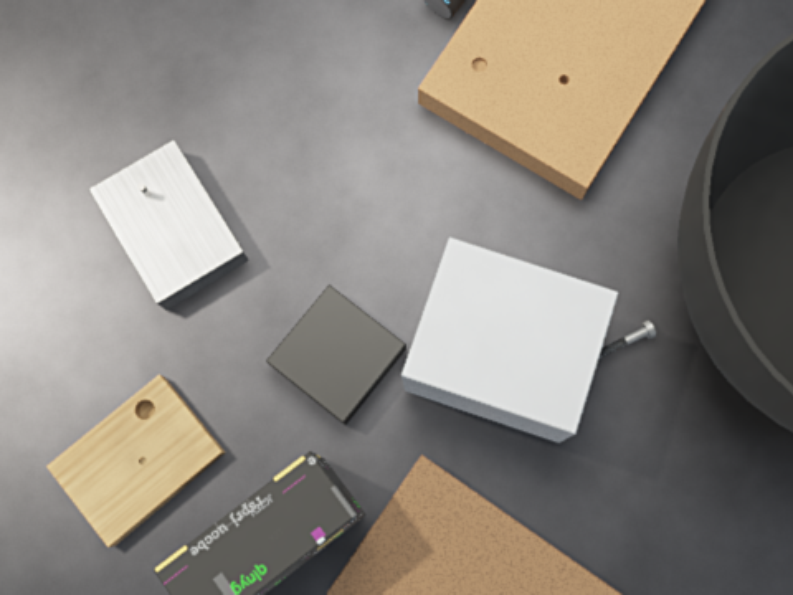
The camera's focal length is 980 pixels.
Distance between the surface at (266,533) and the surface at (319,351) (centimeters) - 12.7 centimetres
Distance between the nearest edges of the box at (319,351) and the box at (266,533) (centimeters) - 2.4 centimetres
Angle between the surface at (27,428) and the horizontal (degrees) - 0°
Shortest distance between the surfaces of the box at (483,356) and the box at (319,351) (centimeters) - 0.7 centimetres
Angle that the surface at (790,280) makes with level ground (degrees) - 0°
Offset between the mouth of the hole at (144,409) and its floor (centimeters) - 1.1 centimetres
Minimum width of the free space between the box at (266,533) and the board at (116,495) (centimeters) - 3.8 centimetres
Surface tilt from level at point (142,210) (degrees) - 0°
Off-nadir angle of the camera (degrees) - 12°
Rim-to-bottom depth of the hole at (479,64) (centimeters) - 0.5 centimetres
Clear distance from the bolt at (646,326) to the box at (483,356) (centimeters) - 0.4 centimetres
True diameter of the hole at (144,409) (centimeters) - 1.3 centimetres
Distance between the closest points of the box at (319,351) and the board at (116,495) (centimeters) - 5.6 centimetres
